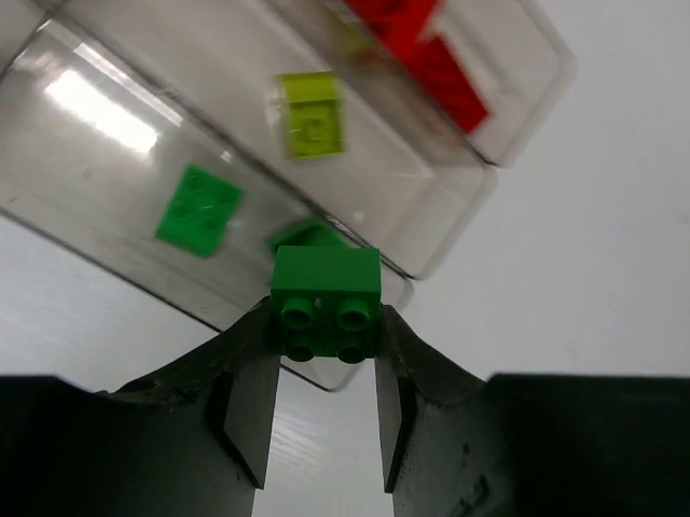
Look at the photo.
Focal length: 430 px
Quick question, how long is the green lego located at x=205, y=201? In centimeters, please. Just the number. -> 4.2
Estimate the green brick located at x=325, y=288's real width, not how big it looks in the image. In centimeters, please. Just the number. -> 3.2
I'd like to know the width of the green lego located at x=205, y=201. In centimeters, please. Just the number. -> 3.0
What is the distance between the camera and the green lego located at x=205, y=201? In centimeters, please. Just the number. -> 22.2
